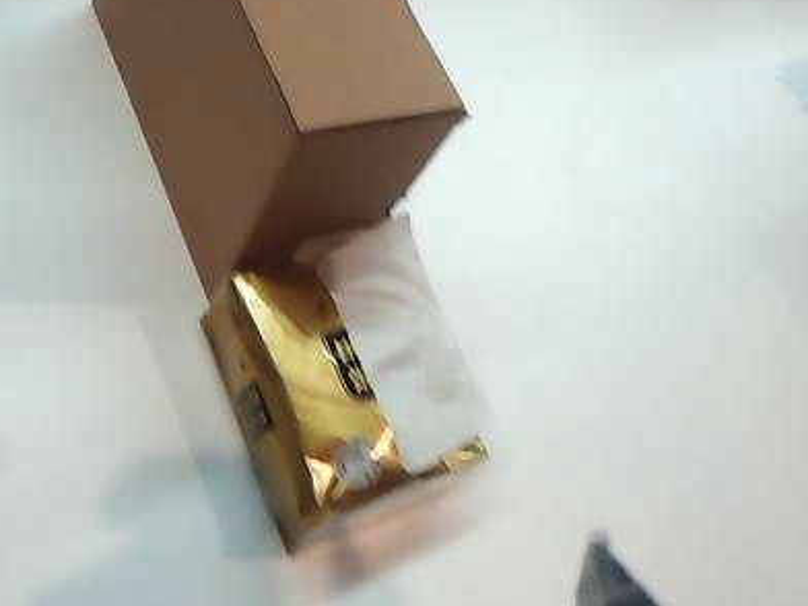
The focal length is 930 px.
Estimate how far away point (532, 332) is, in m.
0.609
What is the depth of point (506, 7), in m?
0.792
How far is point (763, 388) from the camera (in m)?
0.662
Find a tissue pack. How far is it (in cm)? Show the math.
Pixel: (316, 427)
Endpoints: (276, 270), (383, 493)
Apparent span = sqrt((383 - 276)**2 + (493 - 270)**2) = 247 px
True span ~ 12.4 cm
Depth = focal length * true span / apparent span = 930 * 12.4 / 247 = 46.7 cm
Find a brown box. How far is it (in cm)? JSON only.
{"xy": [293, 95], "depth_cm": 40.3}
